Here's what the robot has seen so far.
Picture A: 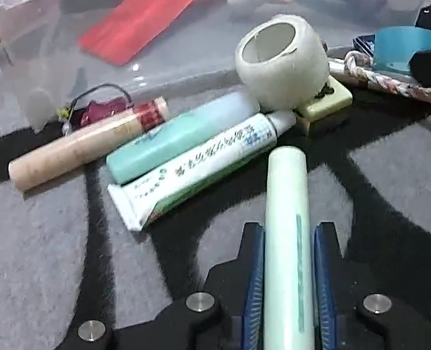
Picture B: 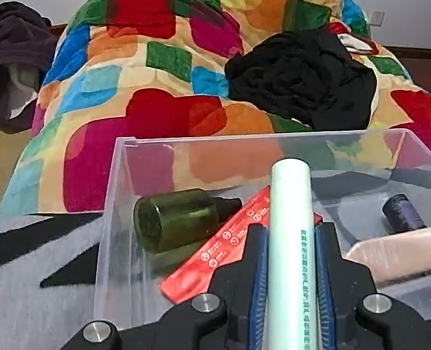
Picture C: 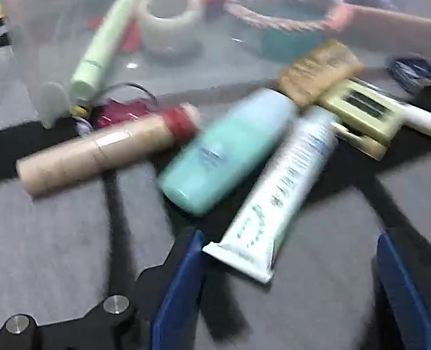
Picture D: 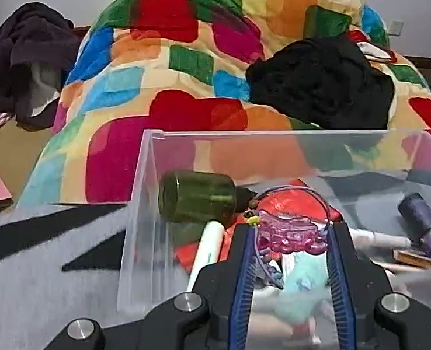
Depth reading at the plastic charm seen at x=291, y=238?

The distance between the lens and the plastic charm seen at x=291, y=238 is 130 millimeters.

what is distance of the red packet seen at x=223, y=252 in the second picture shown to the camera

Along the camera's viewing axis, the red packet seen at x=223, y=252 in the second picture shown is 263 millimeters out.

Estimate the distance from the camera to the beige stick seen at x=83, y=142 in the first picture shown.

The beige stick seen at x=83, y=142 in the first picture shown sits 156 millimeters from the camera.

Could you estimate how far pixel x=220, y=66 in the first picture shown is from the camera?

The depth of pixel x=220, y=66 in the first picture shown is 192 millimeters.

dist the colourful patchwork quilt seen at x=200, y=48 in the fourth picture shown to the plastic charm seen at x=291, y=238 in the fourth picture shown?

The distance separating the colourful patchwork quilt seen at x=200, y=48 in the fourth picture shown and the plastic charm seen at x=291, y=238 in the fourth picture shown is roughly 691 millimeters.

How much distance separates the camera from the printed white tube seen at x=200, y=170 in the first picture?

Seen from the camera, the printed white tube seen at x=200, y=170 in the first picture lies at a depth of 140 millimeters.

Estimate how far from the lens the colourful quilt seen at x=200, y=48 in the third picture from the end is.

The camera depth at the colourful quilt seen at x=200, y=48 in the third picture from the end is 755 millimeters.

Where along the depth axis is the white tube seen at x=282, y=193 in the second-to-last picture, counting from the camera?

The estimated depth of the white tube seen at x=282, y=193 in the second-to-last picture from the camera is 132 millimeters.

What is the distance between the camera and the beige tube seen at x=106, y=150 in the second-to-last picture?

Judging by eye, the beige tube seen at x=106, y=150 in the second-to-last picture is 148 millimeters from the camera.

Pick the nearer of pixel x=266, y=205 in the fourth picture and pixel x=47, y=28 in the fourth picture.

Looking at pixel x=266, y=205 in the fourth picture and pixel x=47, y=28 in the fourth picture, the camera sits closer to pixel x=266, y=205 in the fourth picture.

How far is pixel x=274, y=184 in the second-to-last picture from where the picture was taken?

Pixel x=274, y=184 in the second-to-last picture appears at a camera distance of 134 millimeters.

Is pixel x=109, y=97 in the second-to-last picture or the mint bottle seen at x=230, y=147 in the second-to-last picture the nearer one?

Weighing pixel x=109, y=97 in the second-to-last picture against the mint bottle seen at x=230, y=147 in the second-to-last picture for camera distance, the nearer is the mint bottle seen at x=230, y=147 in the second-to-last picture.

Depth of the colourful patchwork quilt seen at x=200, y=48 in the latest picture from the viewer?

The colourful patchwork quilt seen at x=200, y=48 in the latest picture appears at a camera distance of 750 millimeters.

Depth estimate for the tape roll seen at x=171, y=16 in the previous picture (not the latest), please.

The tape roll seen at x=171, y=16 in the previous picture (not the latest) has a depth from the camera of 147 millimeters.

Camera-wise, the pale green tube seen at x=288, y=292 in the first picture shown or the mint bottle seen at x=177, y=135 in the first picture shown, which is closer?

Of the pale green tube seen at x=288, y=292 in the first picture shown and the mint bottle seen at x=177, y=135 in the first picture shown, the lower depth value goes to the pale green tube.

